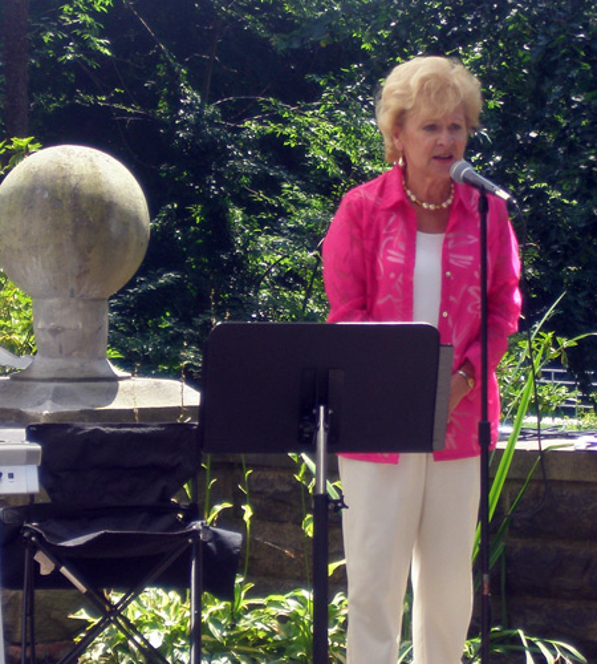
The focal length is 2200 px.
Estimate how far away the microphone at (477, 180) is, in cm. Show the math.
Edge pixels: (456, 162), (508, 202)
Real span across the line of sight: about 16.8 cm
Apparent span = sqrt((508 - 456)^2 + (202 - 162)^2) = 66 px
Depth = focal length * real span / apparent span = 2200 * 16.8 / 66 = 560.0 cm
